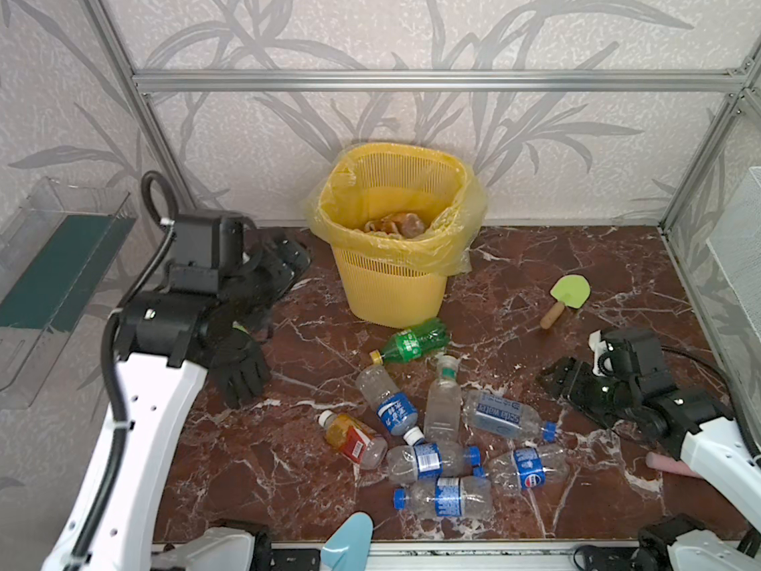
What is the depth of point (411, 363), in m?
0.977
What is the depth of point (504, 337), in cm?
103.8
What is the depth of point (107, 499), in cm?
38.4
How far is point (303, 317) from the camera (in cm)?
106.7
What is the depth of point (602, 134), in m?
1.100
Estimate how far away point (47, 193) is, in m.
0.777
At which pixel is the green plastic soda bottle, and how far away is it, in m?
(432, 335), 0.976 m
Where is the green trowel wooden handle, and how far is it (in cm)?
(573, 290), 110.7 cm
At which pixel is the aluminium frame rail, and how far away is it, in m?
(146, 82), 0.961 m
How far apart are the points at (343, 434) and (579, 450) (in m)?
0.422
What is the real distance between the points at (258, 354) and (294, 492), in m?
0.287
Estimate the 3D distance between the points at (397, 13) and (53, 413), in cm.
89.1
